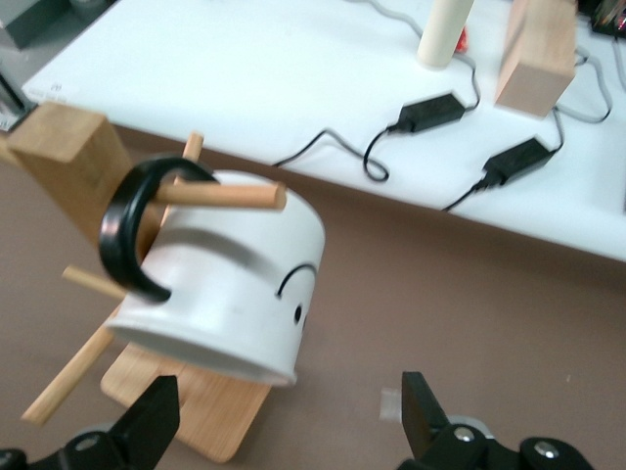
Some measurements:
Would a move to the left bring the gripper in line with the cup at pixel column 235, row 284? Yep
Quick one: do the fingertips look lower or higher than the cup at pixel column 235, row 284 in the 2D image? Lower
